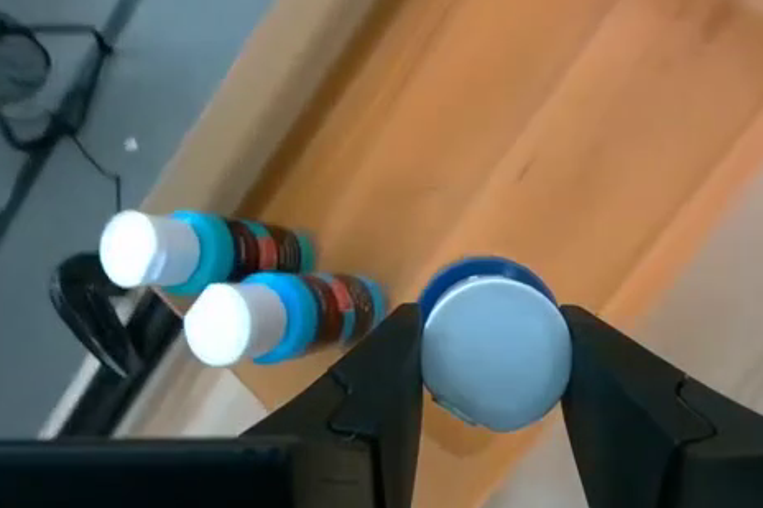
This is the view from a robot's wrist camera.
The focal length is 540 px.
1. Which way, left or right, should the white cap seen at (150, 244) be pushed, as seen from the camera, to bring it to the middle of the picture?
right
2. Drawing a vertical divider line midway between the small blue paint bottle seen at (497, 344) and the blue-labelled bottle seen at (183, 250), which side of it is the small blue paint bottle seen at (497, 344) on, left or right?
right
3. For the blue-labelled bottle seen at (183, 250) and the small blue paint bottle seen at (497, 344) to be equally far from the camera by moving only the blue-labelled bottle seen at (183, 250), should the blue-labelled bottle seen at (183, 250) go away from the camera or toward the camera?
toward the camera
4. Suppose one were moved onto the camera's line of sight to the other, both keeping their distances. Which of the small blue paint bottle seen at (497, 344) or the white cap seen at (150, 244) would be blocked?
the white cap
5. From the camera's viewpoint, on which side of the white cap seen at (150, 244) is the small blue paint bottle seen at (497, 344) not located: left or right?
left
